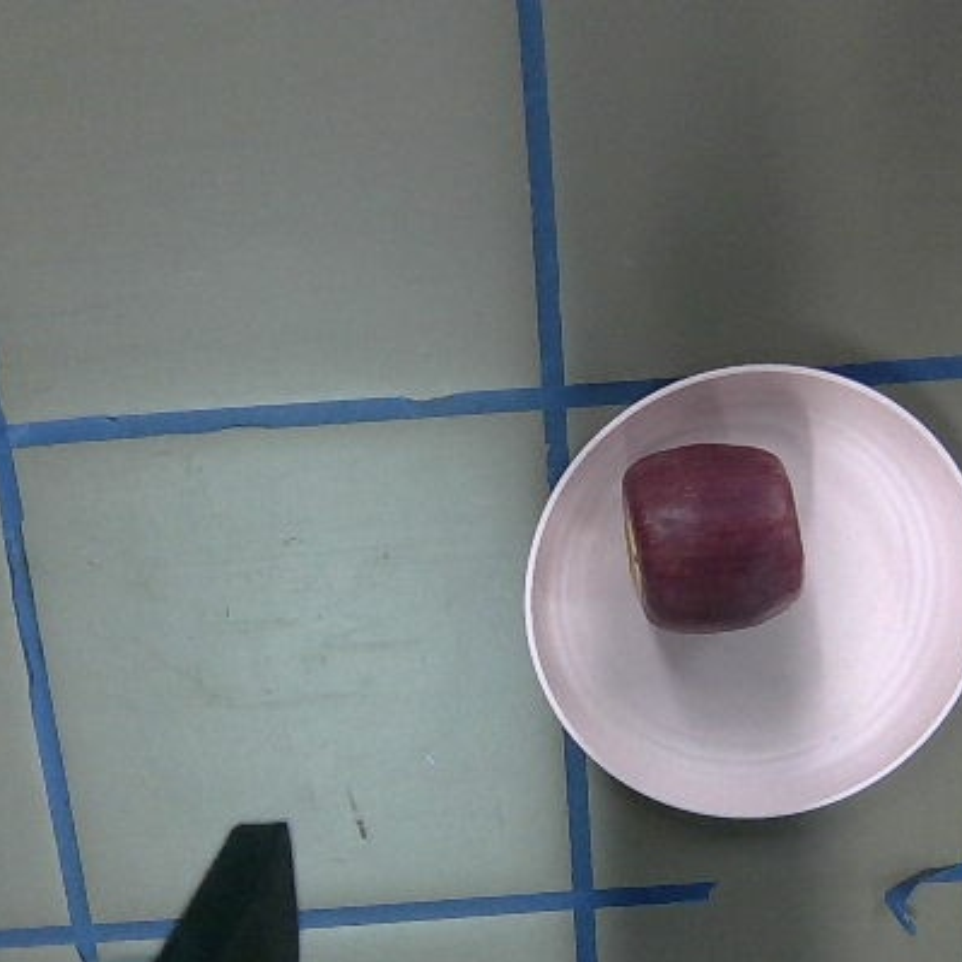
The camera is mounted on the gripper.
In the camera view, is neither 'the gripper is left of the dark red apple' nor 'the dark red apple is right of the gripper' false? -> yes
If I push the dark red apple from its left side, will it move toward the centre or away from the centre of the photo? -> away from the centre
